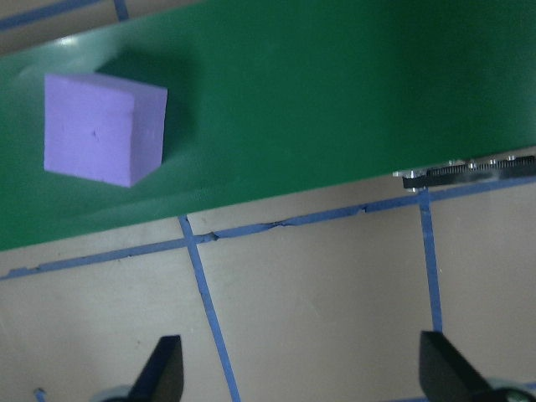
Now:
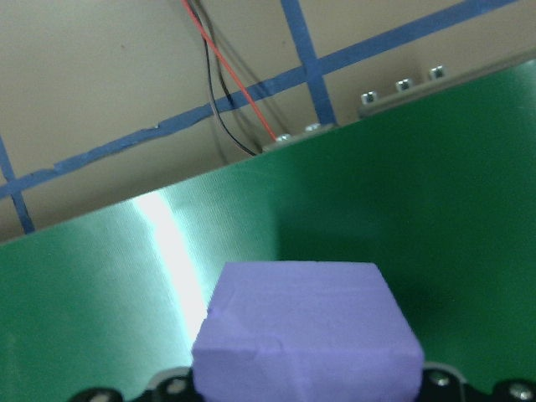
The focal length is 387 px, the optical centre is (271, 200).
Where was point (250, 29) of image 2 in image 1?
out of view
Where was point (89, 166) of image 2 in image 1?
out of view
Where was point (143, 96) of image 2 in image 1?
out of view
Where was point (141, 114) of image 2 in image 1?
out of view
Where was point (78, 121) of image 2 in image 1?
out of view
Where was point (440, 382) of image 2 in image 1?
on the gripper
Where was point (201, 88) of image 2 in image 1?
out of view
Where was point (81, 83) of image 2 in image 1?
out of view
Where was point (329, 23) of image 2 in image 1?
out of view
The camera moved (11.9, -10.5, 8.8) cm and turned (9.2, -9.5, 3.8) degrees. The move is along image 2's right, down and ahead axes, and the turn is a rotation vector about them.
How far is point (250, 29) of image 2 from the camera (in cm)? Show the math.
Match in image 1: out of view, so can't triangulate
Depth ≈ 23.9 cm
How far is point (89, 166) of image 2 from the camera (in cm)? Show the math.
Match in image 1: out of view, so can't triangulate
Depth ≈ 27.7 cm
